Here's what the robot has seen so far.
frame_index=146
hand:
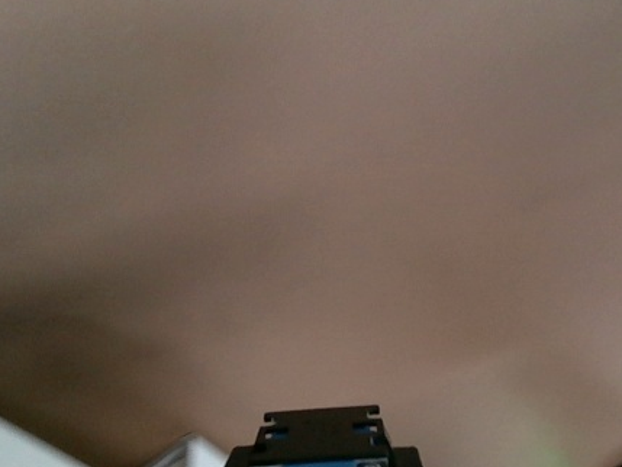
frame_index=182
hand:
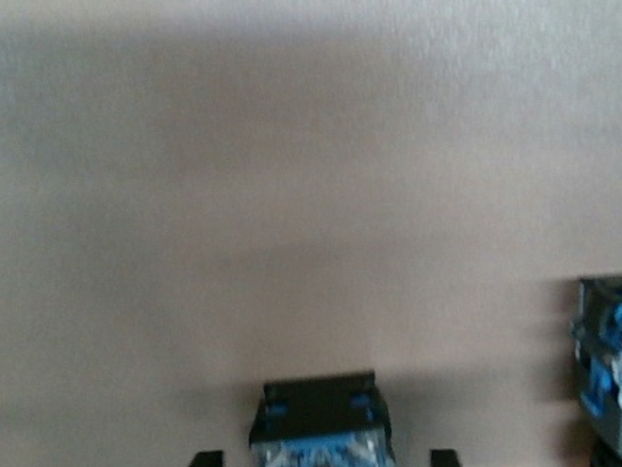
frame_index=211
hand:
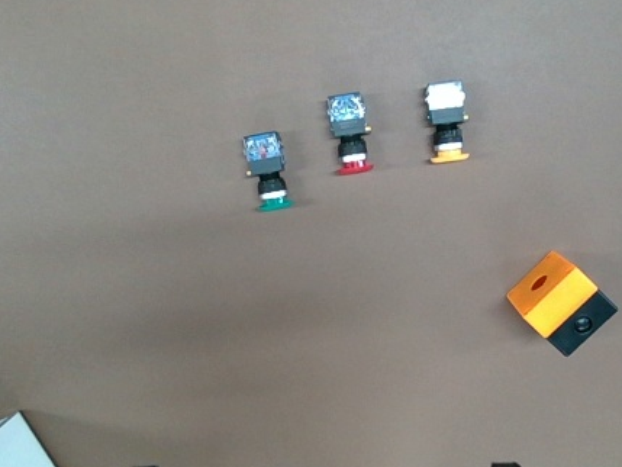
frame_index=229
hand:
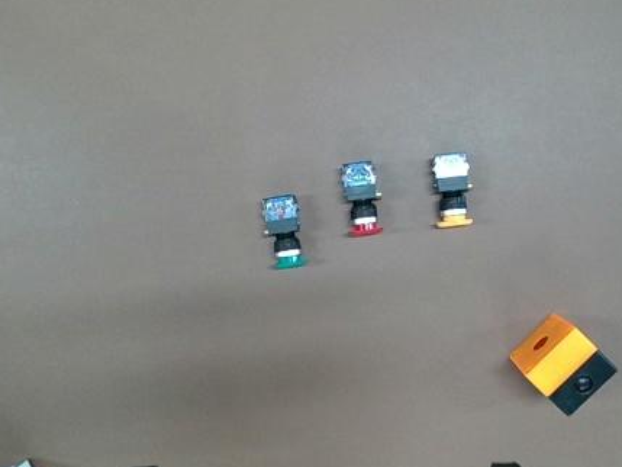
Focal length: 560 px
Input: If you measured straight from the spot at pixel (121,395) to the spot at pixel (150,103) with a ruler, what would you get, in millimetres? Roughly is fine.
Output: 338 millimeters.
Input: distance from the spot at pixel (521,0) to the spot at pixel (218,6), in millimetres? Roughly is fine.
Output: 323 millimeters.
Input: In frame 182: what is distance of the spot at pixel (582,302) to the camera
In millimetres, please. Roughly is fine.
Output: 141 millimeters.
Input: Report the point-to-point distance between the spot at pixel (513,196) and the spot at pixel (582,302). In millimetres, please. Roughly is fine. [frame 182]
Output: 35 millimeters.
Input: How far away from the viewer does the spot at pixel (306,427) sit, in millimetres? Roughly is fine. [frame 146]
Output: 155 millimeters.
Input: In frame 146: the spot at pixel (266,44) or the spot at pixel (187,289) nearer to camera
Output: The spot at pixel (266,44).
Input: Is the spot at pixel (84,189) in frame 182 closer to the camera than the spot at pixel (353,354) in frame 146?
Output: Yep.
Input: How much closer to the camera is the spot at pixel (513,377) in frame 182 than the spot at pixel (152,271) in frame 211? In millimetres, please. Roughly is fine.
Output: 485 millimeters.
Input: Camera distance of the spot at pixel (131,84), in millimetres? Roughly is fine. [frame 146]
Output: 351 millimeters.
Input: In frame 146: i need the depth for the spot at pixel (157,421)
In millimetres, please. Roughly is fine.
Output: 468 millimeters.
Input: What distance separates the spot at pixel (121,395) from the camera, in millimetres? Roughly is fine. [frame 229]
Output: 674 millimeters.
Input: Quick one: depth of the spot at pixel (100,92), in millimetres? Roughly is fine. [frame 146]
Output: 351 millimeters.
